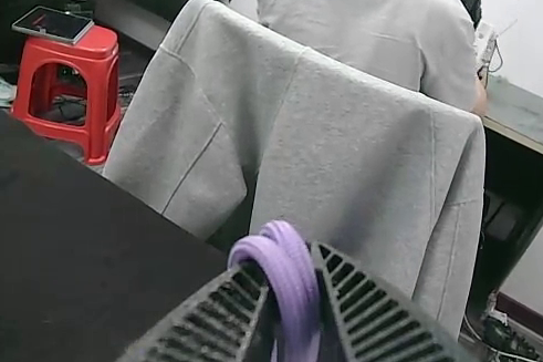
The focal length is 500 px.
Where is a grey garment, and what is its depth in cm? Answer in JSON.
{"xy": [346, 155], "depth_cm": 71.0}
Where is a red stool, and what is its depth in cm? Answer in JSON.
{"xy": [93, 55], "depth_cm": 162.6}
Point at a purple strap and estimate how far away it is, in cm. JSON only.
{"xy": [280, 251], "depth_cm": 12.2}
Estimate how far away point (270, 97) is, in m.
0.73
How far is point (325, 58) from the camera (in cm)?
69.5
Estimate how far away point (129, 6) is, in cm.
237.2
